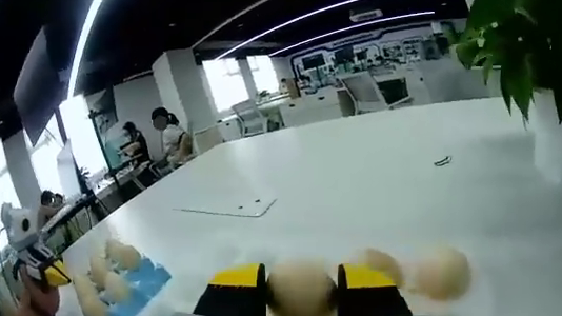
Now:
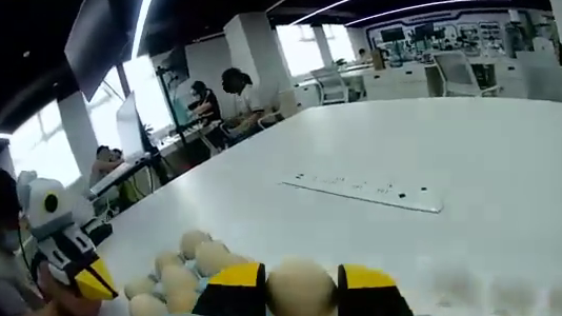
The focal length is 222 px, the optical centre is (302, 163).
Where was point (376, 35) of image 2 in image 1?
[299, 63]
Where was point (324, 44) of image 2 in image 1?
[249, 76]
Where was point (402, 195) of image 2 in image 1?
[241, 208]
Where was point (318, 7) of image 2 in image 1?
[243, 40]
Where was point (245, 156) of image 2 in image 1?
[158, 192]
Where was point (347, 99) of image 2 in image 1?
[266, 130]
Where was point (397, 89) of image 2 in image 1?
[311, 114]
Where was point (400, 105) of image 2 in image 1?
[285, 134]
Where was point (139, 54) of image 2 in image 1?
[75, 93]
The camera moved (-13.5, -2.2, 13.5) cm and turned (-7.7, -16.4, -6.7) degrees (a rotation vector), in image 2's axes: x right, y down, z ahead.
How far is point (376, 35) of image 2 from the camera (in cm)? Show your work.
Match in image 1: (299, 63)
Lens distortion: too large to triangulate
Estimated depth ≈ 507.3 cm
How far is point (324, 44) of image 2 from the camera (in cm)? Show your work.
Match in image 1: (249, 76)
Lens distortion: too large to triangulate
Estimated depth ≈ 526.1 cm
